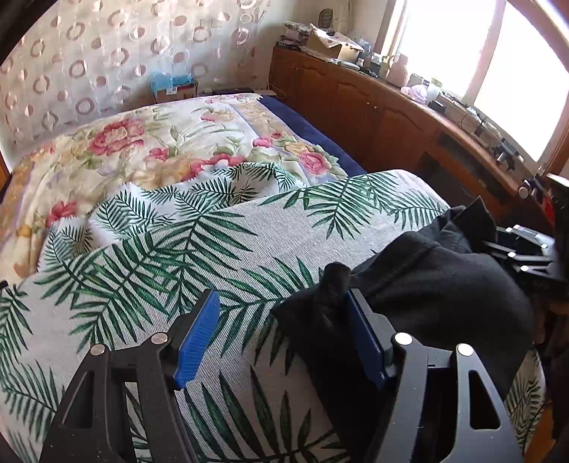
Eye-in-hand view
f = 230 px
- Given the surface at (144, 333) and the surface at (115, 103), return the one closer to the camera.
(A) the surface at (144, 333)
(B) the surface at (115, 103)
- (A) the surface at (144, 333)
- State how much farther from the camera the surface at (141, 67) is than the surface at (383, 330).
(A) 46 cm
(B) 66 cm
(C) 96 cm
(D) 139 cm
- (C) 96 cm
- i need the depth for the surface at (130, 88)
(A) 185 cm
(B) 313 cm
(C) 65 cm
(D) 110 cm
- (D) 110 cm
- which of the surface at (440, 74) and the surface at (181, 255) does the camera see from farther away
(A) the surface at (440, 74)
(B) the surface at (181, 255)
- (A) the surface at (440, 74)
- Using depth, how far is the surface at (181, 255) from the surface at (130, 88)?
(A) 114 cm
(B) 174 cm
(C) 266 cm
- (B) 174 cm
